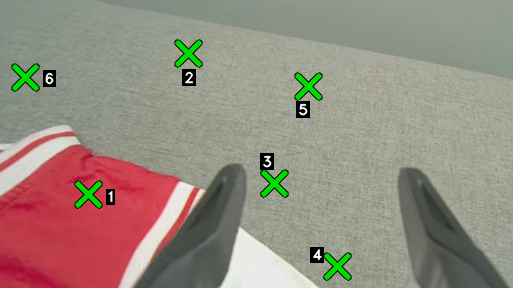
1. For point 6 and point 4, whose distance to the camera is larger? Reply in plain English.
Out of point 6 and point 4, the one further from the camera is point 6.
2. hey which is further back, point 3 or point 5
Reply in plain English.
Ranking point 3 and point 5 by depth, the farther comes out as point 5.
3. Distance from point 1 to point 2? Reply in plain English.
The actual distance between point 2 and point 1 is close to 130 mm.
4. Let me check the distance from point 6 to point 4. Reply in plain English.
The actual distance between point 6 and point 4 is close to 225 mm.
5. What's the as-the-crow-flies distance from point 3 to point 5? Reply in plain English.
As the crow flies, point 3 to point 5 is 87 mm.
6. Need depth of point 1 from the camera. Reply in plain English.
The camera is separated from point 1 by 207 mm.
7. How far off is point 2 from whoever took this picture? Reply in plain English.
The scene depth at point 2 is 292 mm.
